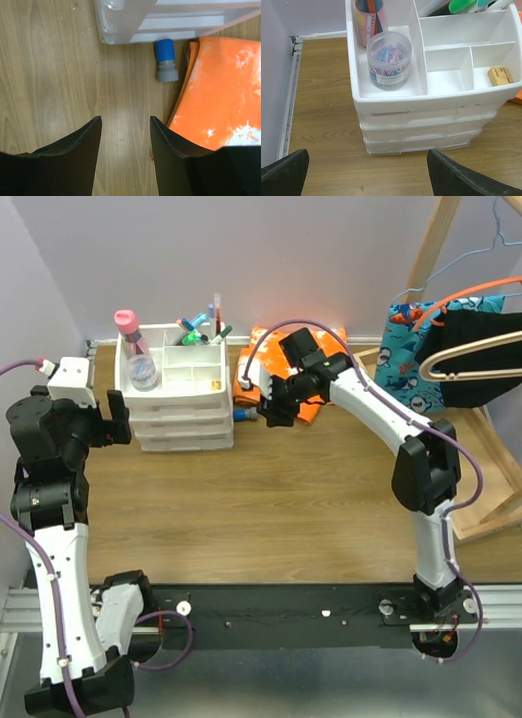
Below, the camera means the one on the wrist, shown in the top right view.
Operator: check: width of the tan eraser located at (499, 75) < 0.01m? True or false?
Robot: False.
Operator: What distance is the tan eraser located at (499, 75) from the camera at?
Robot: 0.296m.
